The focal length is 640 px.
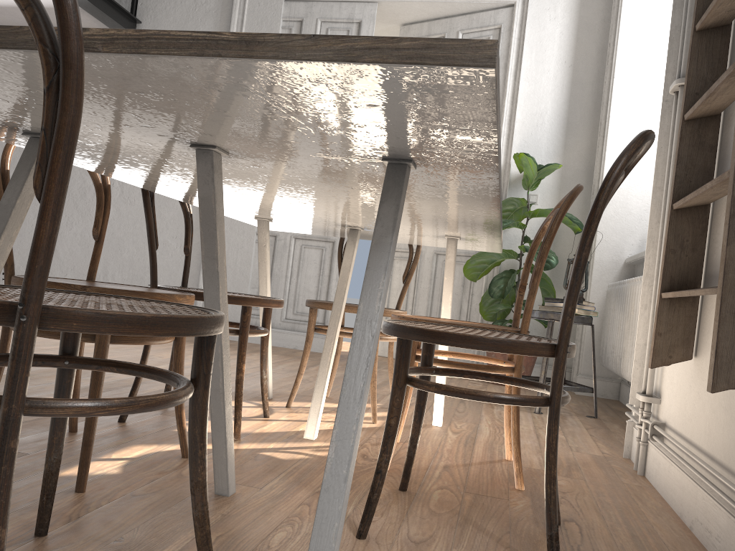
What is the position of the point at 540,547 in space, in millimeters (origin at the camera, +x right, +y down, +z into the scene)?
(378, 582, 1387)

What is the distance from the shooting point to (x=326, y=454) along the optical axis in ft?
6.42

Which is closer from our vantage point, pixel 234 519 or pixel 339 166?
pixel 339 166

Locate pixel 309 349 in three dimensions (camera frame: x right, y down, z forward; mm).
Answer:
(-242, 282, 2636)

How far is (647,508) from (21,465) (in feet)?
5.39

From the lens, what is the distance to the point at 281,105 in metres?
0.88

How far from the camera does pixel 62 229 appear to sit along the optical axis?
5554mm

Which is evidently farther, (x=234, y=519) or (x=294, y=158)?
(x=234, y=519)

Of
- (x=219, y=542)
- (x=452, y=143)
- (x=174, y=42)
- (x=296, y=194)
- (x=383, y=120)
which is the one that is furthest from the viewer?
(x=296, y=194)

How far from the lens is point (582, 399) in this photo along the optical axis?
13.1 ft

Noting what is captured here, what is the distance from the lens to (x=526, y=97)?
4768 millimetres

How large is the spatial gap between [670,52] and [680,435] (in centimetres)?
147

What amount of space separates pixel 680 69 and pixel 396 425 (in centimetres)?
174

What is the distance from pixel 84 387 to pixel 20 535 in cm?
150

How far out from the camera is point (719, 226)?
1738mm

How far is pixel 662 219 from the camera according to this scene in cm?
225

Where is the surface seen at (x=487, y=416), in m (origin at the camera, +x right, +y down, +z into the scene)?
(0.56, 0.63, 2.98)

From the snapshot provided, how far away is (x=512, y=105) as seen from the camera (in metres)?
4.77

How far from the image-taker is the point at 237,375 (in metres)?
2.04

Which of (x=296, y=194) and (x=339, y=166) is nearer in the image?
(x=339, y=166)

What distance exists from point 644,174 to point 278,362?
2.71 metres

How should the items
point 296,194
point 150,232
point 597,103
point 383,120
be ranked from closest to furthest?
point 383,120 < point 296,194 < point 150,232 < point 597,103

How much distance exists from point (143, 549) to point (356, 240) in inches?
56.9
